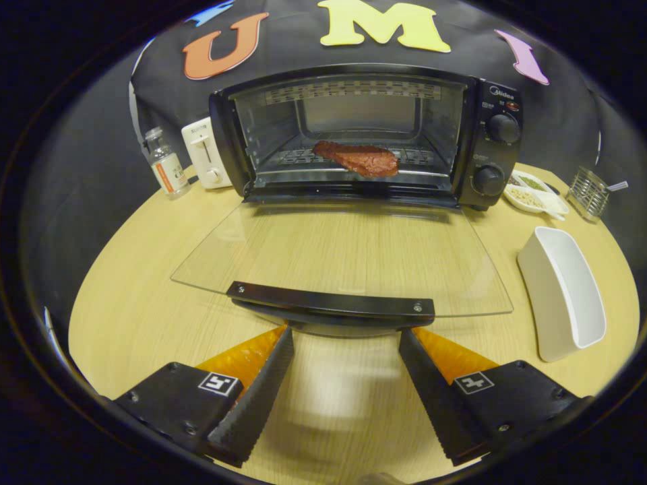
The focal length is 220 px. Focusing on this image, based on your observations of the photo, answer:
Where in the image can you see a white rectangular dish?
[563,289]

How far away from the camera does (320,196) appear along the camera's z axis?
0.834 ft

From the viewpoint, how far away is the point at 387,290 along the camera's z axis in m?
0.17

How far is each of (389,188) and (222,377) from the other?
25.2 centimetres

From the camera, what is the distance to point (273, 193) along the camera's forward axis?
0.864 feet

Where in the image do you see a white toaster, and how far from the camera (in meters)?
[205, 153], 0.305 meters

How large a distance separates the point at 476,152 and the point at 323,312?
0.23 meters

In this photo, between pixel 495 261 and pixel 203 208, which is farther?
pixel 203 208

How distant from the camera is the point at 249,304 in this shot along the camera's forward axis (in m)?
0.14

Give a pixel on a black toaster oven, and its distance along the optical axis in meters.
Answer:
(490, 135), 0.141 meters

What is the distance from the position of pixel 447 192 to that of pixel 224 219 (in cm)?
29.9

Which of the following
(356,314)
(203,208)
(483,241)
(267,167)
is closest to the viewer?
(356,314)

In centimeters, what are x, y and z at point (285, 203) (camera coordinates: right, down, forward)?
(-5.0, -5.7, 27.4)

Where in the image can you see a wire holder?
[588,193]

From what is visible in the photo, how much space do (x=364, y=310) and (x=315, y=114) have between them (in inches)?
17.06

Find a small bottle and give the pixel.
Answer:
(165, 164)

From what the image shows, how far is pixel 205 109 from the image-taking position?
464 millimetres

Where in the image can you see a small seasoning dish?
(529, 190)

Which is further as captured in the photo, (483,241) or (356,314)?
(483,241)

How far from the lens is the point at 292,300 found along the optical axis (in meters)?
0.13

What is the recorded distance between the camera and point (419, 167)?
260 millimetres

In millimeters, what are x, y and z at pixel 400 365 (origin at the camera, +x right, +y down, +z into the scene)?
(49, 95, 116)

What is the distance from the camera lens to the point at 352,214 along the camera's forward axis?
10.26 inches
